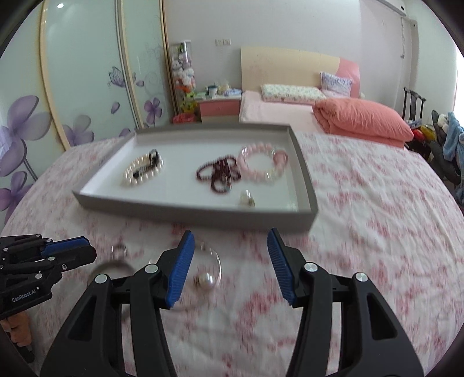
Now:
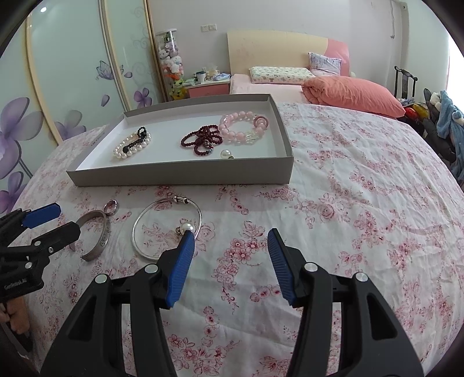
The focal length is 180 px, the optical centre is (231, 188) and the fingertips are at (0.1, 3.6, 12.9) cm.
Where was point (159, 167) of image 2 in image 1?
[174, 208]
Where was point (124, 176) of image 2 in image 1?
[135, 209]
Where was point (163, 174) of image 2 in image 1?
[178, 213]
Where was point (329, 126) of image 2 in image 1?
[347, 163]
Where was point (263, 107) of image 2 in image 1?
[282, 139]
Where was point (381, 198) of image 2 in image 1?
[393, 244]
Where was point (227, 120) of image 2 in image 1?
[246, 153]
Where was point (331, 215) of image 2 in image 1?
[348, 266]
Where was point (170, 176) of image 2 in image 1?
[187, 216]
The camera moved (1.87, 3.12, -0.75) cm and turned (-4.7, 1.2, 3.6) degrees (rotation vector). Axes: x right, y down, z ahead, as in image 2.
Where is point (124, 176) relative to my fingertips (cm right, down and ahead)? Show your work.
In image 1: (135, 209)
Lens distortion: too large to triangulate
Depth by eye ≈ 18.8 cm
Right of the camera ≈ -12.9 cm
Down from the camera ≈ -1.4 cm
From the fingertips = (right, down, depth) − fingertips = (-12.9, -1.4, 18.8) − (0.1, 3.6, 12.9) = (-13.0, -5.0, 5.9) cm
Between the fingers? no
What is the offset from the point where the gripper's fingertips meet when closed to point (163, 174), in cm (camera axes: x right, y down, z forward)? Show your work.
In image 1: (178, 213)
Lens distortion: too large to triangulate
Depth by eye ≈ 18.0 cm
Right of the camera ≈ -7.2 cm
Down from the camera ≈ -1.5 cm
From the fingertips = (right, down, depth) − fingertips = (-7.2, -1.5, 18.0) − (0.1, 3.6, 12.9) = (-7.3, -5.1, 5.1) cm
Between the fingers? no
